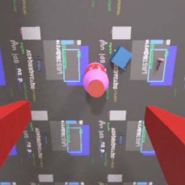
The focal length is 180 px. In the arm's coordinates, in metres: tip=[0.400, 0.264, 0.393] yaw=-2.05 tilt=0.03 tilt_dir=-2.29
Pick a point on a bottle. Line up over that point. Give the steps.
Bottle: at (96, 79)
Spot straight below the gripper: (91, 54)
Error right in the picture ~ 0.010 m
Error up in the picture ~ -0.031 m
Picture right, in the arm's axes = (cos(yaw), sin(yaw)) = (cos(-2.05), sin(-2.05)) = (-0.461, -0.887)
Picture up, in the arm's axes = (-sin(yaw), cos(yaw)) = (0.887, -0.461)
Move = error right * picture right + error up * picture up = 0.010 * (-0.461, -0.887) + (-0.031) * (0.887, -0.461) = (-0.032, 0.005) m
New position = tip + move = (0.400, 0.264) + (-0.032, 0.005) = (0.368, 0.269) m
Length of the move = sqrt((-0.032)**2 + 0.005**2) = 0.032 m
Lined up before the move (within 0.02 m)? 0.032 >= 0.02, so no
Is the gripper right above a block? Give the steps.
Block: at (121, 56)
Spot straight below the gripper: (91, 54)
Error right in the picture ~ 0.067 m
Error up in the picture ~ 0.001 m
Picture right, in the arm's axes = (cos(yaw), sin(yaw)) = (cos(-2.05), sin(-2.05)) = (-0.461, -0.887)
Picture up, in the arm's axes = (-sin(yaw), cos(yaw)) = (0.887, -0.461)
Move = error right * picture right + error up * picture up = 0.067 * (-0.461, -0.887) + 0.001 * (0.887, -0.461) = (-0.030, -0.060) m
New position = tip + move = (0.400, 0.264) + (-0.030, -0.060) = (0.370, 0.204) m
Length of the move = sqrt((-0.030)**2 + (-0.060)**2) = 0.067 m
Lined up (within 0.02 m)? 0.067 >= 0.02, so no
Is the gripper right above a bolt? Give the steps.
Bolt: at (159, 63)
Spot straight below the gripper: (91, 54)
Error right in the picture ~ 0.167 m
Error up in the picture ~ -0.015 m
Picture right, in the arm's axes = (cos(yaw), sin(yaw)) = (cos(-2.05), sin(-2.05)) = (-0.461, -0.887)
Picture up, in the arm's axes = (-sin(yaw), cos(yaw)) = (0.887, -0.461)
Move = error right * picture right + error up * picture up = 0.167 * (-0.461, -0.887) + (-0.015) * (0.887, -0.461) = (-0.090, -0.141) m
New position = tip + move = (0.400, 0.264) + (-0.090, -0.141) = (0.310, 0.123) m
Length of the move = sqrt((-0.090)**2 + (-0.141)**2) = 0.167 m
Lined up (within 0.02 m)? 0.167 >= 0.02, so no
